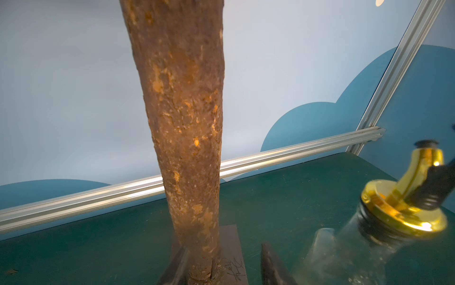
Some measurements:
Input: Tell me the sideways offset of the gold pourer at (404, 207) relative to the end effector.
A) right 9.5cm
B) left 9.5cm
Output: A)
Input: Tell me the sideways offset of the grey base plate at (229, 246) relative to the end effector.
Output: Right 1.0cm.
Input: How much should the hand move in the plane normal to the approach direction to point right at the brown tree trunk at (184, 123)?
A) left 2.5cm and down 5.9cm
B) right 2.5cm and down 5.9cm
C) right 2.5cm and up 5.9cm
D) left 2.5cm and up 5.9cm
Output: D)
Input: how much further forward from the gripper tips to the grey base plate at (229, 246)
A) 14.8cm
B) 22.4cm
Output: A)
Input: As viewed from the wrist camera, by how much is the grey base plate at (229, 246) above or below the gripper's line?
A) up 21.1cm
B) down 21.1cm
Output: B)
